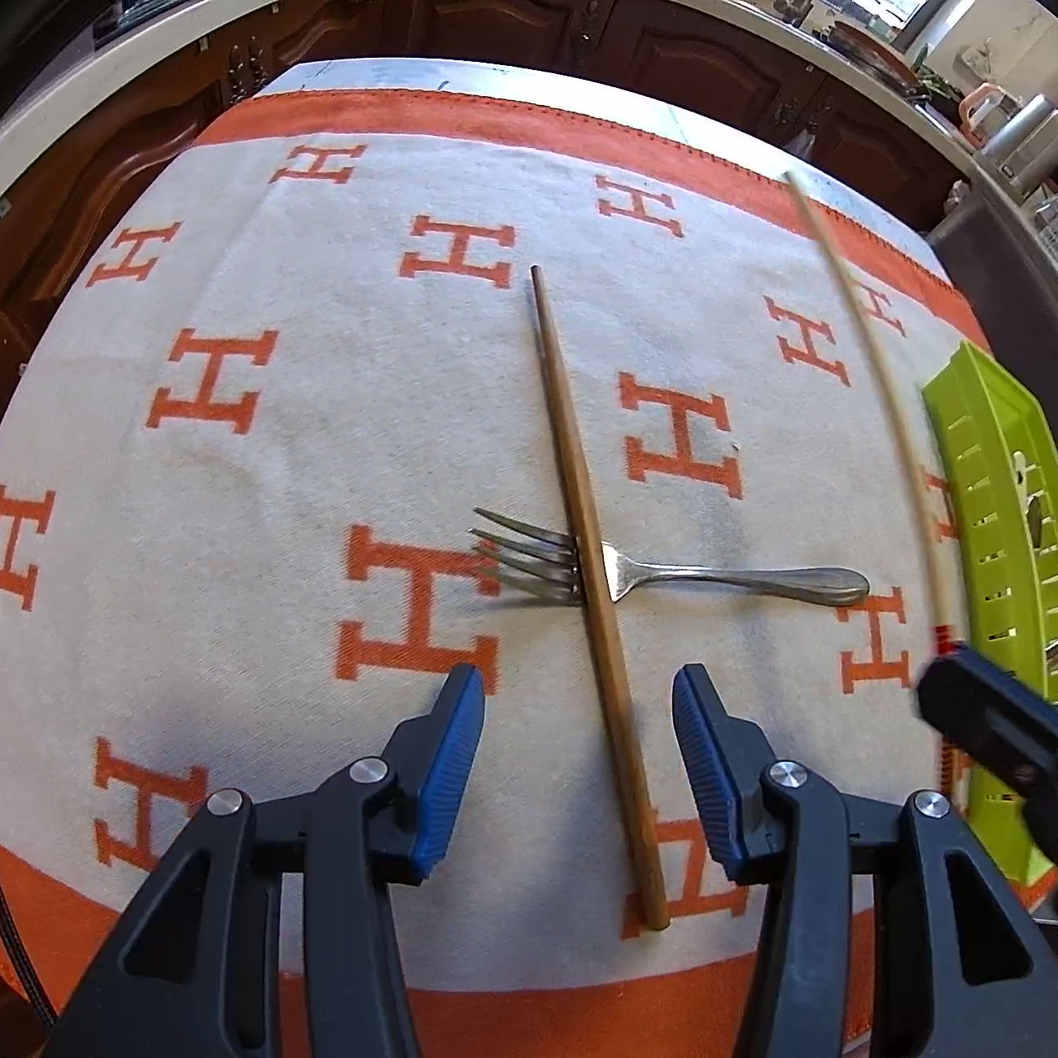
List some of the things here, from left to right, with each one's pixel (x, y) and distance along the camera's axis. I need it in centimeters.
silver fork: [549, 557], 15.2 cm
wooden chopstick: [637, 814], 13.4 cm

